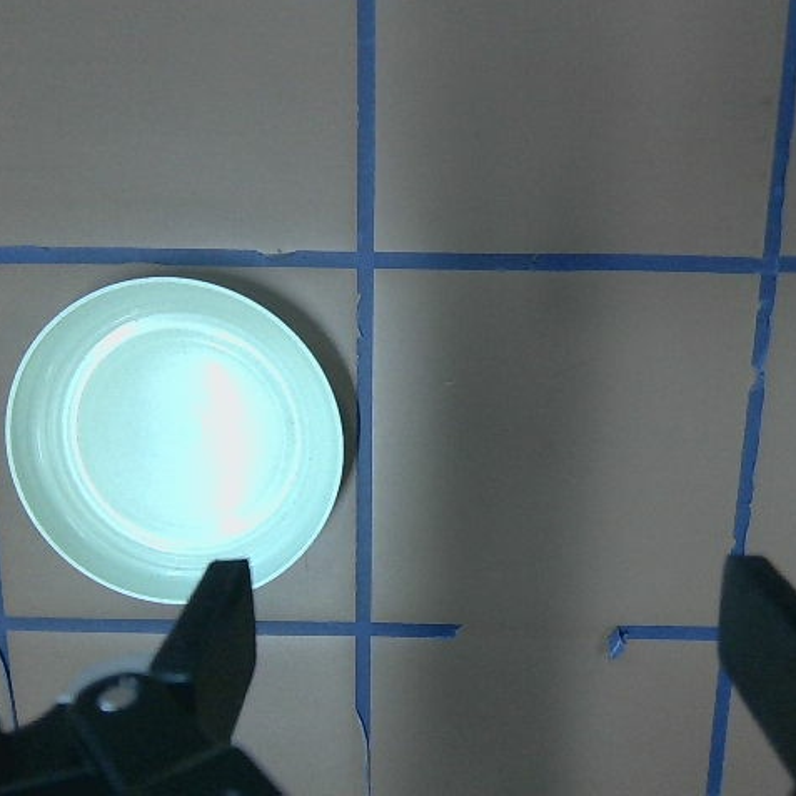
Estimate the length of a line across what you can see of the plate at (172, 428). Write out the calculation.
Physical size ≈ 19.9 cm
Opposite edges: (10, 470), (335, 405)
Size in the image = √((335 - 10)² + (470 - 405)²) = 331 px
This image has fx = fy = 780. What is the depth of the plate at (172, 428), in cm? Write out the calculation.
Distance from the camera = focal length × physical size / size in the image = 780 × 19.9 / 331 = 46.9 cm
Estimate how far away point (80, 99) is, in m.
0.441
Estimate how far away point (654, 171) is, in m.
0.448
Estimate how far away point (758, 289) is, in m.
0.461
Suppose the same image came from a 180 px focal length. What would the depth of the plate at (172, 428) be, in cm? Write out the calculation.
Distance from the camera = focal length × physical size / size in the image = 180 × 19.9 / 331 = 10.8 cm
